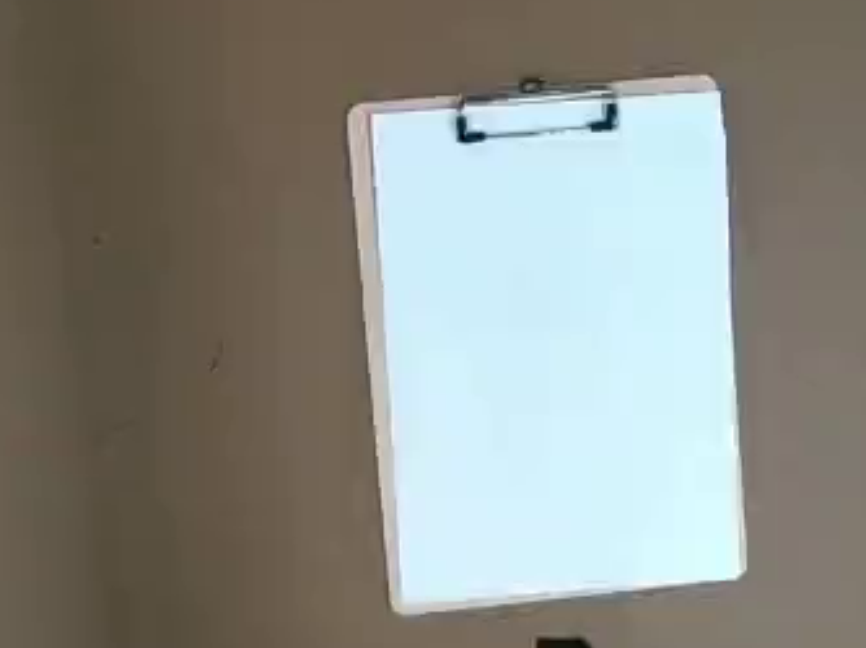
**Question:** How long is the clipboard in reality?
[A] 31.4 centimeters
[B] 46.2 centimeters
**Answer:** [A]

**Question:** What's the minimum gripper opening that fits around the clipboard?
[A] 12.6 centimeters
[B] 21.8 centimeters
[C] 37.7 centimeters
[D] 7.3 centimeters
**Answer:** [B]

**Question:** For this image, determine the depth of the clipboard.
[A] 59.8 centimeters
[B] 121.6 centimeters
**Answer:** [A]

